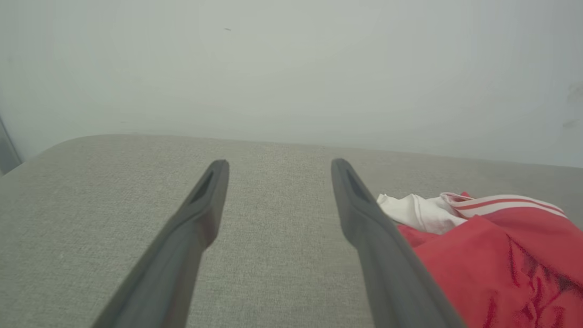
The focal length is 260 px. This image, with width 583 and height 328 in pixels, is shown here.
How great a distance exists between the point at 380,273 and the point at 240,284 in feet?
0.62

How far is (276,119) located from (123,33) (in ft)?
1.25

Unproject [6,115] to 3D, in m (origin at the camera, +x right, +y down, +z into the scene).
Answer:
(-0.753, -0.127, 0.630)

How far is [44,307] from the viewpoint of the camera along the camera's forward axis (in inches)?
7.73

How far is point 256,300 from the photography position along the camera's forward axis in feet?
0.71

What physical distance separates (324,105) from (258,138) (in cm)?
18.6

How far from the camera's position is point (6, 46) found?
1.751 feet

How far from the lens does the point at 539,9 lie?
503 mm

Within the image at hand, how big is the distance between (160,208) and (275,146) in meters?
0.21

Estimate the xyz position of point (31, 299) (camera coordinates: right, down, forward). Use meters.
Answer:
(-0.210, 0.110, 0.200)

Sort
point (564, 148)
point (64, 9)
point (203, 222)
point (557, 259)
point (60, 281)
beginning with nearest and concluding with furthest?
point (203, 222) < point (557, 259) < point (60, 281) < point (64, 9) < point (564, 148)

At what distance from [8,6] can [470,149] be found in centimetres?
113.7

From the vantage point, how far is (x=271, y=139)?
66.1 centimetres

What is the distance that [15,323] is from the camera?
184 mm

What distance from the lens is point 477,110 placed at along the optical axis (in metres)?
0.62

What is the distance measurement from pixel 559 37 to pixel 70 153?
3.240 ft

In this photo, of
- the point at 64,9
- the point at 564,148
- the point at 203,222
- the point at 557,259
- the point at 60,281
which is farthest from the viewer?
the point at 564,148

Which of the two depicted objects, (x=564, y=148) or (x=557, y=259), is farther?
(x=564, y=148)

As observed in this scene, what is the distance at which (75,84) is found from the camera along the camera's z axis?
58.5cm

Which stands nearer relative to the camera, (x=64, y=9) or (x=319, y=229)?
(x=319, y=229)

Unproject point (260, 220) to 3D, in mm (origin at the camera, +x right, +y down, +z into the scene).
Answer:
(-35, 61, 288)

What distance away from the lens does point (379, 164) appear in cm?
41.6
